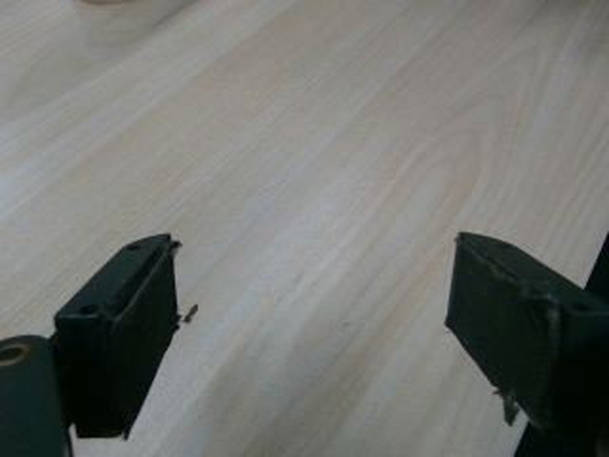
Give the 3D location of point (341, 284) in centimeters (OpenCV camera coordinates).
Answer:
(1.3, 2.0, 14.6)

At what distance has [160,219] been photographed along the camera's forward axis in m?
0.158

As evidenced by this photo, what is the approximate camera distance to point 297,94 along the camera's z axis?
200 mm

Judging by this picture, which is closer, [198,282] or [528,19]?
[198,282]

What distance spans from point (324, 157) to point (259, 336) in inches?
3.23

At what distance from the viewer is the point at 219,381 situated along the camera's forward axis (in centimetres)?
12.7

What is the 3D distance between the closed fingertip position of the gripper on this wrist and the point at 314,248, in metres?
0.040

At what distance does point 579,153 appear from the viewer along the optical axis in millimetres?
183

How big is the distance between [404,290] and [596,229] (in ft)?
0.265

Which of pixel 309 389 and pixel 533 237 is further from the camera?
pixel 533 237

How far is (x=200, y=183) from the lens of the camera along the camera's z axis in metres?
0.169

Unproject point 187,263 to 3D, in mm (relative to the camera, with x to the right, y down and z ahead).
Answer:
(-43, 13, 148)

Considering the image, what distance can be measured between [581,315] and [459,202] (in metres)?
0.106

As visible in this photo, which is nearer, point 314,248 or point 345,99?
point 314,248

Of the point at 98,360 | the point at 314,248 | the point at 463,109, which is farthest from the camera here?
the point at 463,109

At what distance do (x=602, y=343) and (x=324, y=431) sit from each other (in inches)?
3.11

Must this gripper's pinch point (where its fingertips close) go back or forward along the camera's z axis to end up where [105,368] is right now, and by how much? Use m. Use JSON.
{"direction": "back", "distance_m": 0.050}

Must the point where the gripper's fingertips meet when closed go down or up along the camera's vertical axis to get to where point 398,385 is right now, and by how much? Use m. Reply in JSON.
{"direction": "down", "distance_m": 0.041}

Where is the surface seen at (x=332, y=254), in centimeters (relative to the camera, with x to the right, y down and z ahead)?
(1.0, 0.9, 15.2)

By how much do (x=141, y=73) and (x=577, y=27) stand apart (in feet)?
0.780

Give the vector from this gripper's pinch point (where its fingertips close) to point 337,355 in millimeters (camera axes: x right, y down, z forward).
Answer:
(7, 33, 19)

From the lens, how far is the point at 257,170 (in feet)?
0.569

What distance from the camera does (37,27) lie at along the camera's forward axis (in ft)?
0.746

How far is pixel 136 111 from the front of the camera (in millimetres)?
191

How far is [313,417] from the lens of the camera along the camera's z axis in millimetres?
122

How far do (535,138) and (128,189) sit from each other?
0.582ft

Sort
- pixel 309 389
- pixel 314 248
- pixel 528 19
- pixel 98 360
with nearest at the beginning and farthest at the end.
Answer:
pixel 98 360 → pixel 309 389 → pixel 314 248 → pixel 528 19
